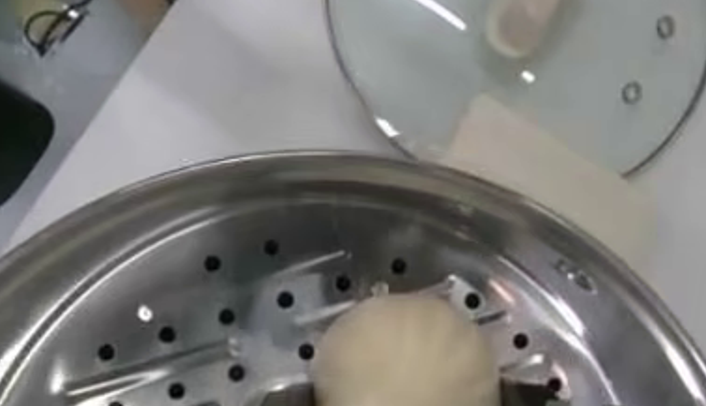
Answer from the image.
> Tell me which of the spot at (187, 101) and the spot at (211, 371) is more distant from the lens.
It's the spot at (187, 101).
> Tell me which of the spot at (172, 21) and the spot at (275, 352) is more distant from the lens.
It's the spot at (172, 21).
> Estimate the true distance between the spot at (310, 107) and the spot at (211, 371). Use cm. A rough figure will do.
roughly 19 centimetres
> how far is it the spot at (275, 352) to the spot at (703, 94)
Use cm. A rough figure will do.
Somewhere around 35 centimetres.
